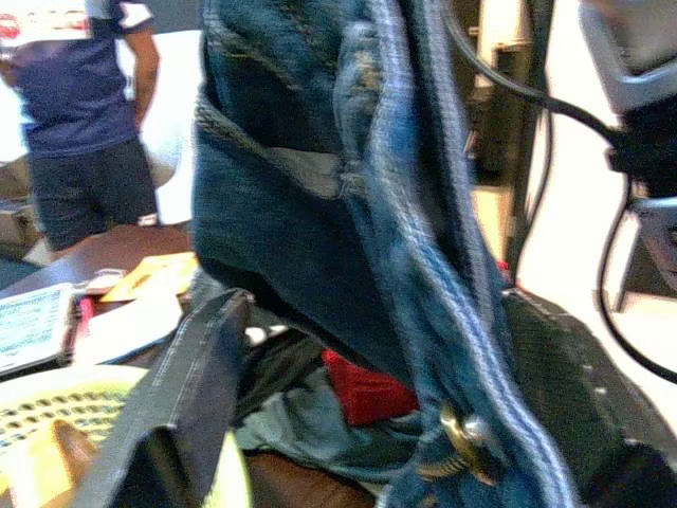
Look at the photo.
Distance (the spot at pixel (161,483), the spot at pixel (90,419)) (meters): 0.32
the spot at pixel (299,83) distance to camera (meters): 0.11
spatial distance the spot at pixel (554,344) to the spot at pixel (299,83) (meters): 0.08
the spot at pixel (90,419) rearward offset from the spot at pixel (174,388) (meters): 0.25
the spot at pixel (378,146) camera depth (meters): 0.08
